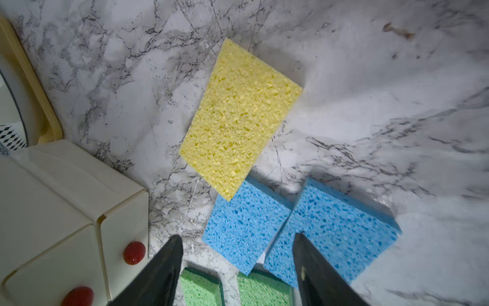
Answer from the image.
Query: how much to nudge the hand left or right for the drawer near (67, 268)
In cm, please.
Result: left 19.3 centimeters
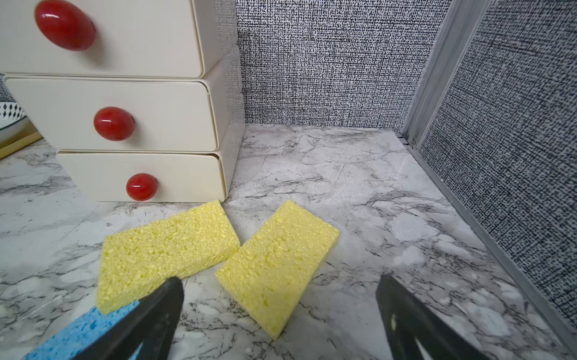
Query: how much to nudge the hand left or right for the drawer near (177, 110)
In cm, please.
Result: left 10.0 centimeters
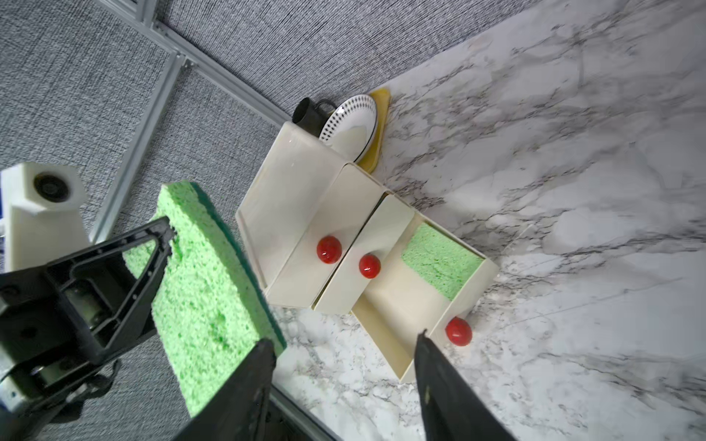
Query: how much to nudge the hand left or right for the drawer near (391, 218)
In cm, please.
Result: right 6.0 centimeters
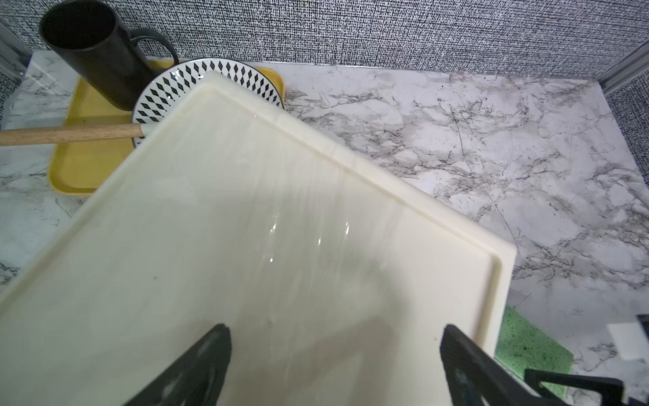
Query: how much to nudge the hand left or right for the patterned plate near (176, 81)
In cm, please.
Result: left 22.6 centimeters
